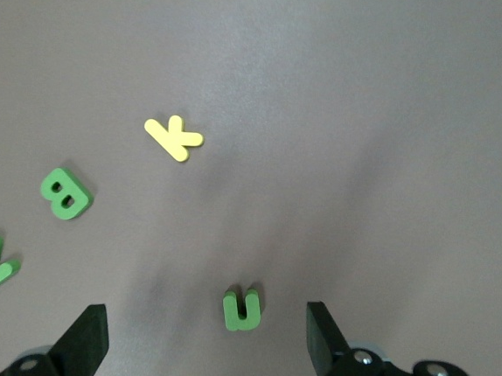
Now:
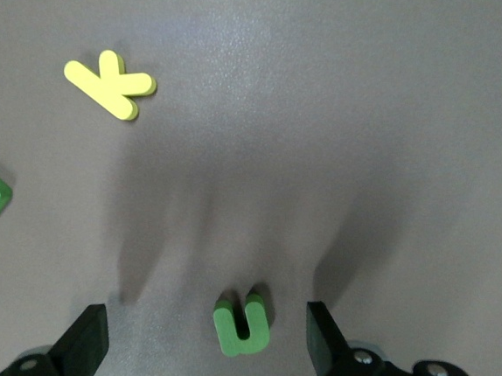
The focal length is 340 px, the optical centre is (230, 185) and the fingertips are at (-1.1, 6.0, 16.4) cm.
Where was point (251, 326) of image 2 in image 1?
[248, 311]
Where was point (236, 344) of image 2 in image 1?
[236, 322]
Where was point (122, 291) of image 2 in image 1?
[160, 278]
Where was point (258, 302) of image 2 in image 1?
[255, 295]
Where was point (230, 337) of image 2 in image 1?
[233, 316]
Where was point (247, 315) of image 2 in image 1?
[246, 302]
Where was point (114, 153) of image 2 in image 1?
[168, 181]
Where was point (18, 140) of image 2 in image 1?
[104, 165]
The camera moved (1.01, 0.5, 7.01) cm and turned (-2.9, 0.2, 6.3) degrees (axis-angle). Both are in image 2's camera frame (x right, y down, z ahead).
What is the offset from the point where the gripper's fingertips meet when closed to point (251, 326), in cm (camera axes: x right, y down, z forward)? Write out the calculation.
Match in image 1: (248, 311)
Lens distortion: small
With the camera's turn undone = (248, 311) rotated by (2.9, -0.2, -6.3) degrees = (259, 289)
Disparity in y = 289 − 326 = -37 px
Pixels from centre = 289 − 185 = 104 px
Depth = (focal length × move down − pixels from centre × move ahead) / disparity = (340 × 0.5 − 104 × 7.01) / (-37) = (170 − 729.04) / (-37) = -559.04 / (-37) = 15.1 cm
Right of the camera ≈ 1.0 cm
Down from the camera ≈ 6.4 cm
Offset = (right, down, depth) − fingertips = (1.0, 6.4, 15.1) − (-1.1, 6.0, 16.4) = (2.1, 0.4, -1.3) cm
Would the fingertips close on that exact spot? maybe
